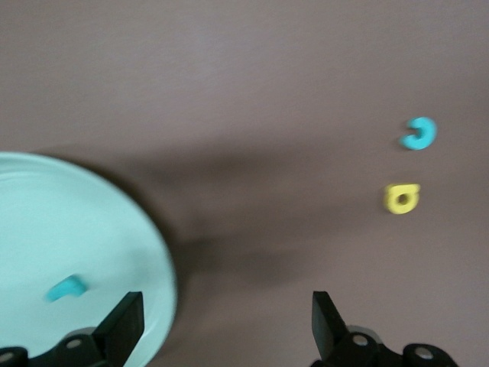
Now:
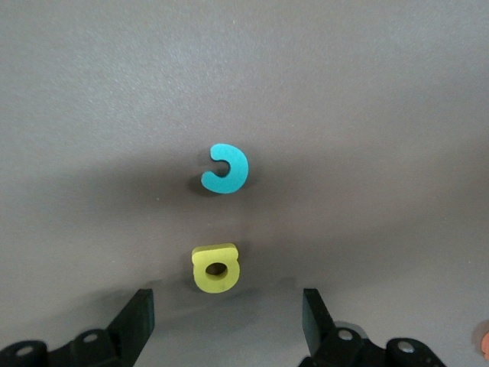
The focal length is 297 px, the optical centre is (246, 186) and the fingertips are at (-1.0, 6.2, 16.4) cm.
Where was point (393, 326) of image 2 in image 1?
out of view
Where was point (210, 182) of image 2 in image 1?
[409, 141]
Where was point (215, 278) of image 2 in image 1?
[400, 204]
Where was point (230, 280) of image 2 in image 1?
[410, 206]
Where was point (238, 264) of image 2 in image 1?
[418, 195]
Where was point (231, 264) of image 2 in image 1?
[413, 195]
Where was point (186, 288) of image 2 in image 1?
[377, 211]
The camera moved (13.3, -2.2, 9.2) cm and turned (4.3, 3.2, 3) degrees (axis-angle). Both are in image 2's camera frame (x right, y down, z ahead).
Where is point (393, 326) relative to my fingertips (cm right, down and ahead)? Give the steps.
Same point in image 1: out of view, so can't triangulate
Estimated depth: about 19.4 cm
Right of the camera = (x - centre x) * depth / focal length = (393 - 246) * 19.4 / 297 = 9.6 cm
Down from the camera = (y - centre y) * depth / focal length = (326 - 186) * 19.4 / 297 = 9.1 cm
From the fingertips = (right, down, depth) - fingertips = (9.6, 9.1, 19.4) - (-1.0, 6.2, 16.4) = (10.6, 2.9, 3.0) cm
If I closed now, would that point be between the fingertips? no
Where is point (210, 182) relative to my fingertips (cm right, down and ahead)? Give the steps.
Same point in image 1: (409, 141)
Lens distortion: small
With the camera's turn undone = (409, 141) rotated by (-4.3, -3.2, -3) degrees = (385, 157)
Parallax in x = 385 - 210 = 175 px
Pixels from centre = 385 - 246 = 139 px
Depth = (focal length * move right - pixels from centre * move ahead) / parallax = (297 * 13.3 - 139 * 9.2) / 175 = (3950.1 - 1278.8) / 175 = 2671.3 / 175 = 15.3 cm
Right of the camera = (x - centre x) * depth / focal length = (210 - 246) * 15.3 / 297 = -1.9 cm
Down from the camera = (y - centre y) * depth / focal length = (182 - 186) * 15.3 / 297 = -0.2 cm
From the fingertips = (right, down, depth) - fingertips = (-1.9, -0.2, 15.3) - (-1.0, 6.2, 16.4) = (-0.9, -6.4, -1.1) cm
If I closed now, would that point be between the fingertips? no
